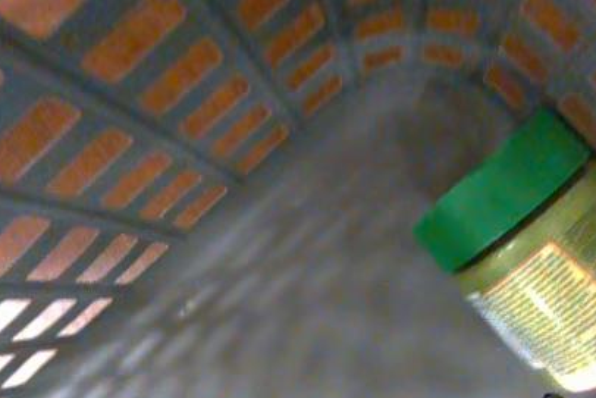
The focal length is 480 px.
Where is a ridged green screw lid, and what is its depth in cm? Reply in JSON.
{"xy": [542, 154], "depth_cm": 14.9}
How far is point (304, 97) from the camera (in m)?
0.19
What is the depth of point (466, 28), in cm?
16.8
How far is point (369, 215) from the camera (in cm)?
21.9
